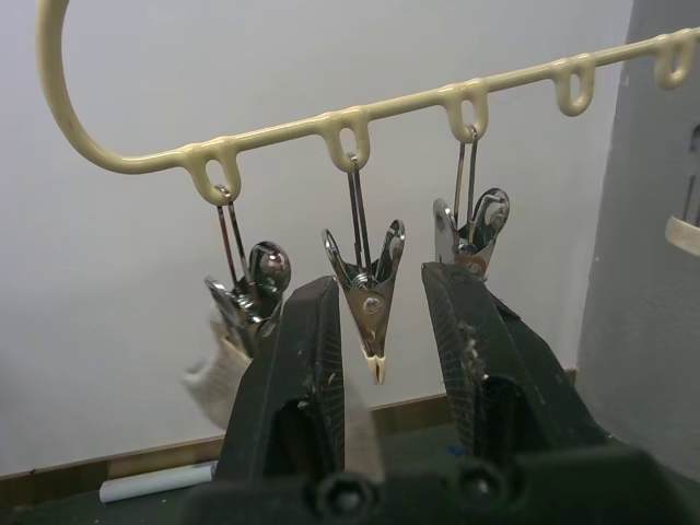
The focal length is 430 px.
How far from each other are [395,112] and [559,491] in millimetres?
186

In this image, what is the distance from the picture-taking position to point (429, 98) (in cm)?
20.8

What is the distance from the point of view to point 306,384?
6.7 cm

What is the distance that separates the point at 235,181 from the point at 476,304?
3.60 inches

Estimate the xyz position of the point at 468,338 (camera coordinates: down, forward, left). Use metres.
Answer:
(0.013, 0.072, -0.020)

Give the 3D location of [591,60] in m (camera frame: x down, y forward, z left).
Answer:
(-0.097, 0.206, -0.115)

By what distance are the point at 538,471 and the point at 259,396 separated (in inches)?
1.61

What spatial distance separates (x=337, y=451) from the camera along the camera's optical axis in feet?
0.239

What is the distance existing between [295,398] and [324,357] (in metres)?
0.010

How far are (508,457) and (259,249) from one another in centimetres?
13.3

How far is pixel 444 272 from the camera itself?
0.093 meters

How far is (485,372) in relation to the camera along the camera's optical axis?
0.066 meters

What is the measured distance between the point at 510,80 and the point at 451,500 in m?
0.214

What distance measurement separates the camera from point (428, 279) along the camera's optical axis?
99 millimetres

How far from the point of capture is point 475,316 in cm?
7.7

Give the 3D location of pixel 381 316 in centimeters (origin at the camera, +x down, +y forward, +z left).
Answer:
(2.0, 15.4, -1.0)

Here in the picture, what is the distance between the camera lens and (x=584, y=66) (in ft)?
0.682

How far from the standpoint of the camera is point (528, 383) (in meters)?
0.065
